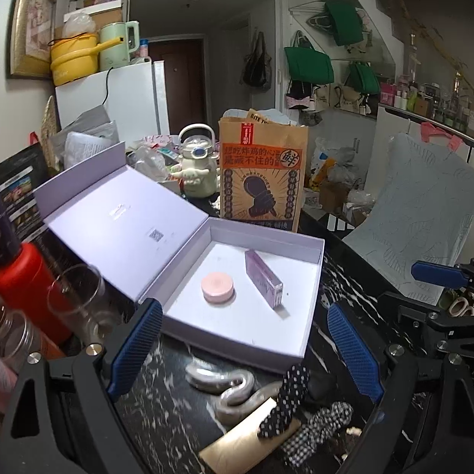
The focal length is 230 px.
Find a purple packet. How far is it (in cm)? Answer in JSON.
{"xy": [268, 284], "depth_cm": 32.4}
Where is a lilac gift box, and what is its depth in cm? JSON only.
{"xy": [148, 239], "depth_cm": 34.7}
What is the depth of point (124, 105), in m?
0.80
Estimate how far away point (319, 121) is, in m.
2.00
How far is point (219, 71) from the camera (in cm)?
269.5
